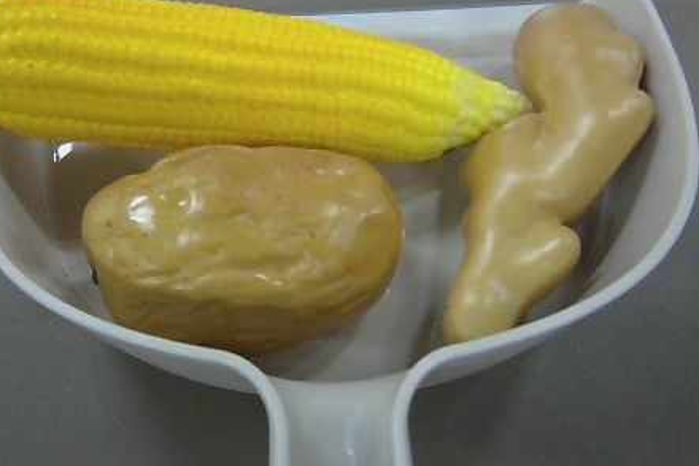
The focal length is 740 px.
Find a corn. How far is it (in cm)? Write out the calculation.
Pixel: (80, 66)
Edges: (195, 143), (207, 5)
Size in pixels = √((207 - 195)² + (143 - 5)²) = 139 px
Real size ≈ 4.1 cm
Depth = focal length × real size / size in pixels = 740 × 4.1 / 139 = 21.8 cm
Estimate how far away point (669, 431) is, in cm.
24.2
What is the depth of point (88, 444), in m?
0.24
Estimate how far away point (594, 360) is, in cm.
25.4
